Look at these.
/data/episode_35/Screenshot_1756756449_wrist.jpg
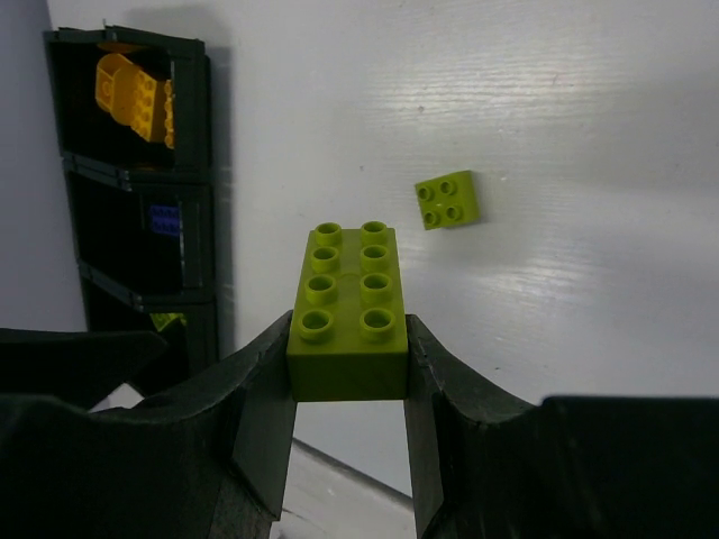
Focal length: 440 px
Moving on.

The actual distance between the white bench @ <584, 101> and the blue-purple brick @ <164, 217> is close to 42.8 centimetres.
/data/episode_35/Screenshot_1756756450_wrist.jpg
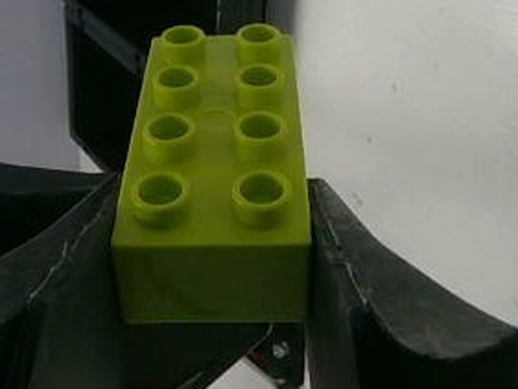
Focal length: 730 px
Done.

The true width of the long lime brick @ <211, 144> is 3.2 centimetres.
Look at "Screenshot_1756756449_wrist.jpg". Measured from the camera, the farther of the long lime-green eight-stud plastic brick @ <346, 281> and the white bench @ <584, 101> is the white bench.
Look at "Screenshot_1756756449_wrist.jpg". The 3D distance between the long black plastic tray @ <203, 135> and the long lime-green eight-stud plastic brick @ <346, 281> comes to 31.8 centimetres.
